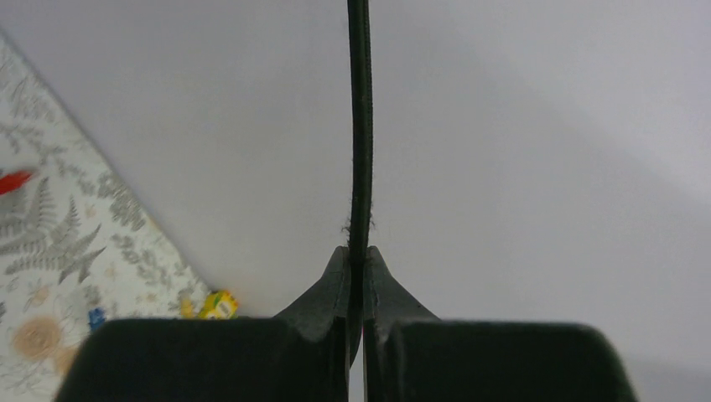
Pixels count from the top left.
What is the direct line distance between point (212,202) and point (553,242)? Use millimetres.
Around 403 mm.
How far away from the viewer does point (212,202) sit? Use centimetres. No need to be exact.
Around 46 cm.
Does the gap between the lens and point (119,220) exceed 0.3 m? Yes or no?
Yes.
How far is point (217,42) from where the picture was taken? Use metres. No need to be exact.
Around 0.33 m.
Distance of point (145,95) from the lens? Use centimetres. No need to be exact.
Around 38 cm.
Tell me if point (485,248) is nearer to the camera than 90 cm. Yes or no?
Yes.
